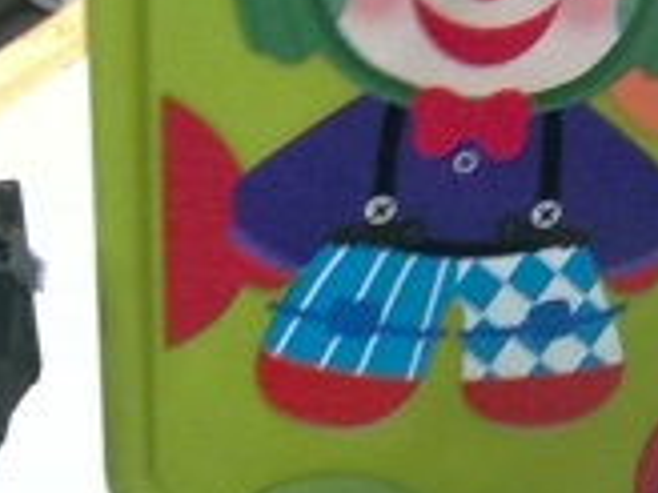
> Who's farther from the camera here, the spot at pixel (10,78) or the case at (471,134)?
the spot at pixel (10,78)
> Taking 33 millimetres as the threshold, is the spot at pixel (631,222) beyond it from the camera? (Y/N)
Y
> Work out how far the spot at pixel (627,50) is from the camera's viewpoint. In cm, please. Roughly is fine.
approx. 7 centimetres
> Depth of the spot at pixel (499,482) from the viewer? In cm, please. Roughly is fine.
approx. 9 centimetres
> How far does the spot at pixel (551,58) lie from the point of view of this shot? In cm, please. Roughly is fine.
approx. 7 centimetres
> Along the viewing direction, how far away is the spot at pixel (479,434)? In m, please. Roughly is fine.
approx. 0.09 metres
